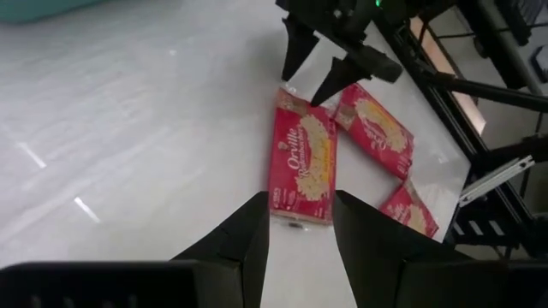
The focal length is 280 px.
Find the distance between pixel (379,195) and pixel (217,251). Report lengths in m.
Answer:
0.400 m or so.
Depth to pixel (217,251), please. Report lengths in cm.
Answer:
I'd estimate 6.2 cm.
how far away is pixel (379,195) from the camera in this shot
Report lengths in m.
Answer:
Somewhere near 0.422 m.
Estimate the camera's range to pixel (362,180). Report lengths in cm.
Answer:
Roughly 41.1 cm from the viewpoint.
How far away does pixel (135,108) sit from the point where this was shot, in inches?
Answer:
Roughly 10.8 in from the viewpoint.
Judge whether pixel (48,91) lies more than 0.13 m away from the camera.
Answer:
Yes
